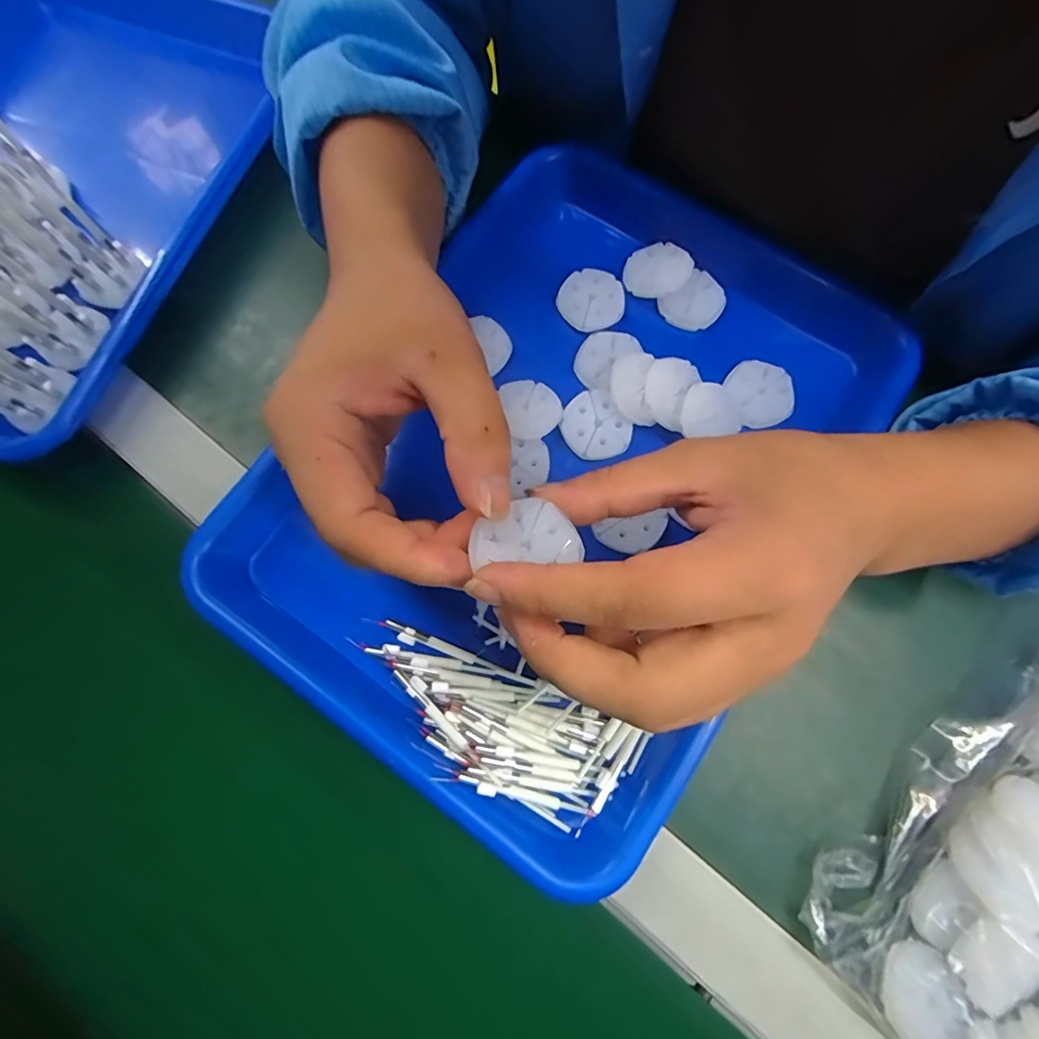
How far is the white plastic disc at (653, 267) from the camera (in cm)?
29.6
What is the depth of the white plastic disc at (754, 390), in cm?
28.1
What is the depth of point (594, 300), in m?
0.294
